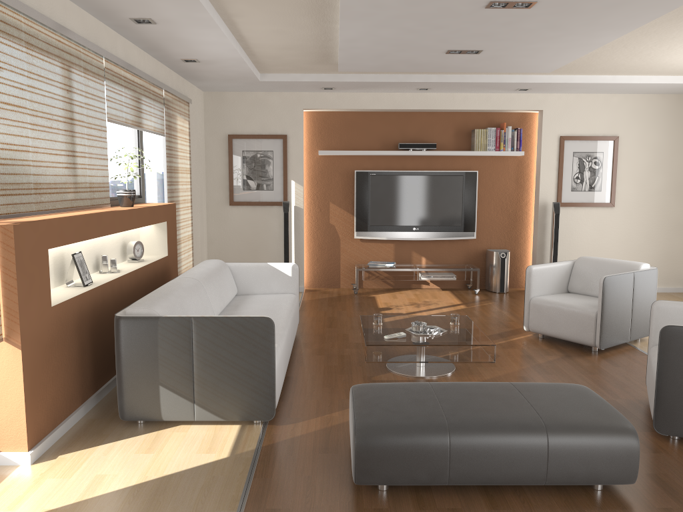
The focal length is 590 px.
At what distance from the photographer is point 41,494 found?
2.68 m

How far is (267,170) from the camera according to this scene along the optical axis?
293 inches

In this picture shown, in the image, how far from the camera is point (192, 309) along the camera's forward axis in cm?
392

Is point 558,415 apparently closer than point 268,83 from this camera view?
Yes

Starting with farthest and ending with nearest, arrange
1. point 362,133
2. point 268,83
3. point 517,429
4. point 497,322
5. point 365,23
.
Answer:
point 362,133 > point 268,83 > point 497,322 > point 365,23 > point 517,429

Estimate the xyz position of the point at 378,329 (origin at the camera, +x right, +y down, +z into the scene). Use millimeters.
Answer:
(280, 558, 4477)

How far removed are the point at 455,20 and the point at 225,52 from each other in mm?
2062

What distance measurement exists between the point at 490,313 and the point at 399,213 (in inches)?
76.0

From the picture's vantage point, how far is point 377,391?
304cm

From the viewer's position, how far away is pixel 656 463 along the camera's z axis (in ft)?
9.84

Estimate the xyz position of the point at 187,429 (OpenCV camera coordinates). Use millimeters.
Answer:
(-881, 992, 3391)

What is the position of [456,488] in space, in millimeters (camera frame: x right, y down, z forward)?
(534, 1078, 2744)

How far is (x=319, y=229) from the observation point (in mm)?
7796

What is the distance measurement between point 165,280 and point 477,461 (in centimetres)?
357

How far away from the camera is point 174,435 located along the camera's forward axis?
330 cm

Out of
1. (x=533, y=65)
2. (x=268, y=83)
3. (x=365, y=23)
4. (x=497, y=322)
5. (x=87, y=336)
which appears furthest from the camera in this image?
(x=268, y=83)

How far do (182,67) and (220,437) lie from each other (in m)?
3.89

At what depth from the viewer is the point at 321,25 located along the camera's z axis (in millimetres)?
4495

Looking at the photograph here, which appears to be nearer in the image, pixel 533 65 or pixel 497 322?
pixel 533 65

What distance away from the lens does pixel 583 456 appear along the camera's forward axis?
2.61 meters

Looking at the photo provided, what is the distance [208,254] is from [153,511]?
523cm

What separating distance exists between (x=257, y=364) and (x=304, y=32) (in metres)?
2.77
